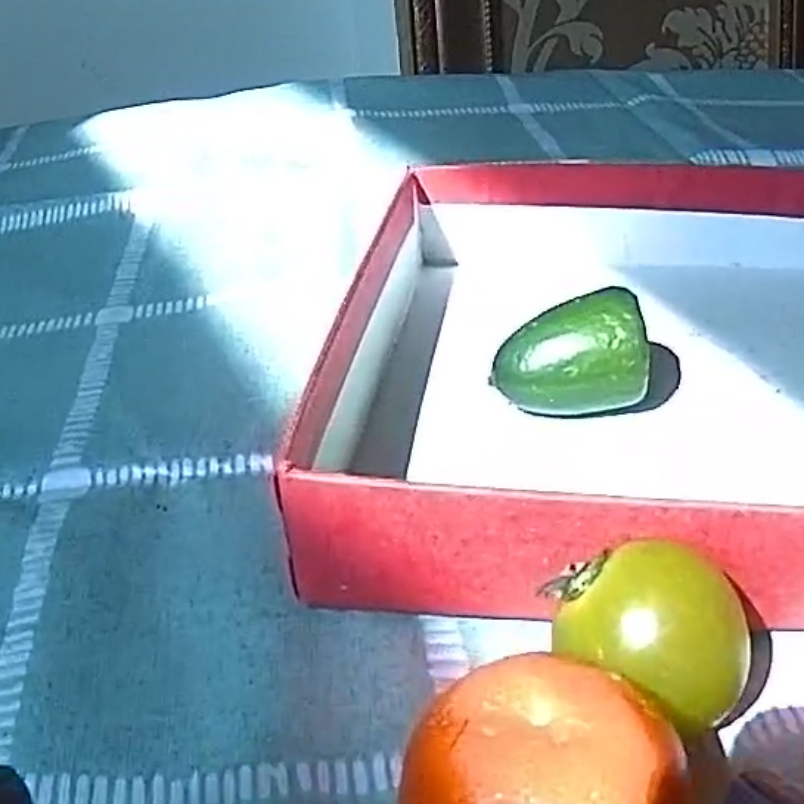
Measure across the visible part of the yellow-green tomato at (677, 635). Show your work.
Real size ≈ 3.5 cm
Edge pixels: (577, 569), (745, 681)
Size in pixels = √((745 − 577)² + (681 − 569)²) = 202 px
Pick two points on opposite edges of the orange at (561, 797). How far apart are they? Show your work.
Real size ≈ 4.2 cm
Edge pixels: (399, 797), (689, 797)
Size in pixels = 689 − 399 = 290 px
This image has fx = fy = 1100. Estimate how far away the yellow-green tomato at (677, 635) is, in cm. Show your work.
Distance = focal length × real size ÷ size in pixels = 1100 × 3.5 ÷ 202 = 19.1 cm
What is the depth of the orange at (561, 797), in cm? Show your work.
Distance = focal length × real size ÷ size in pixels = 1100 × 4.2 ÷ 290 = 15.9 cm
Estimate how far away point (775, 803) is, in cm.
12.1
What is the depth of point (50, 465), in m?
0.281
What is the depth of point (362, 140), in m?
0.496
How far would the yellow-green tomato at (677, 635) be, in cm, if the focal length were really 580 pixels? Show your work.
Distance = focal length × real size ÷ size in pixels = 580 × 3.5 ÷ 202 = 10.0 cm
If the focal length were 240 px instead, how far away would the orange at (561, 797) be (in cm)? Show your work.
Distance = focal length × real size ÷ size in pixels = 240 × 4.2 ÷ 290 = 3.5 cm
